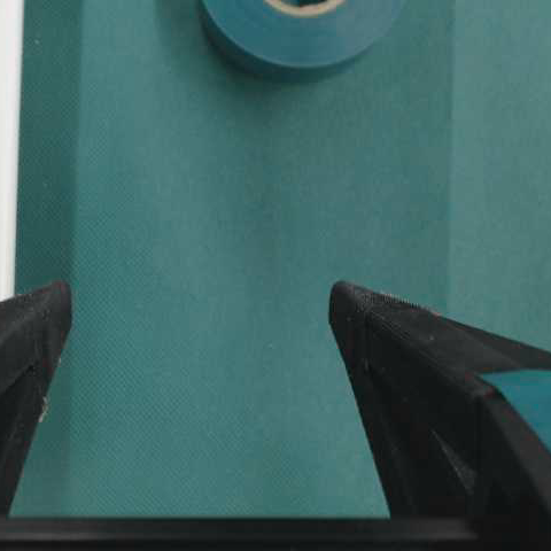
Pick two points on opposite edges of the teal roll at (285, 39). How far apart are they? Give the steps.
Actual size ≈ 5.4 cm
Edge pixels: (211, 39), (378, 39)
Size in pixels = 378 − 211 = 167 px
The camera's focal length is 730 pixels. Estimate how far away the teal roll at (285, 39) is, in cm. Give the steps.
Depth = focal length × actual size ÷ size in pixels = 730 × 5.4 ÷ 167 = 23.6 cm
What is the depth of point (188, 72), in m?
0.251
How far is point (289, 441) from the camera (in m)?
0.245
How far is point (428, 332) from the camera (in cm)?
12.0
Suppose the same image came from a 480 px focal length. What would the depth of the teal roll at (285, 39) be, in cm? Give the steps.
Depth = focal length × actual size ÷ size in pixels = 480 × 5.4 ÷ 167 = 15.5 cm
